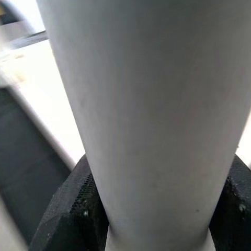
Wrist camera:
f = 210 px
Input: Give me the range from the camera to the leg at (162, 114).
a. 24 millimetres
b. 47 millimetres
c. 12 millimetres
Output: b
Input: What is the Euclidean distance between the leg at (162, 114) and point (155, 215)?
a. 57 millimetres
b. 27 millimetres
Output: b
Input: I'm wondering how far point (122, 15) is from point (228, 208).
a. 59 millimetres
b. 188 millimetres
c. 105 millimetres
Output: a
Input: Guess how far point (155, 215) is from the lens.
a. 19 millimetres
b. 32 millimetres
c. 56 millimetres
d. 96 millimetres
Output: c
Input: Distance of point (228, 208) from the lens?
a. 61 millimetres
b. 30 millimetres
c. 14 millimetres
d. 125 millimetres
Output: a
Input: How much distance separates the camera from point (185, 73)?
a. 42 millimetres
b. 25 millimetres
Output: a
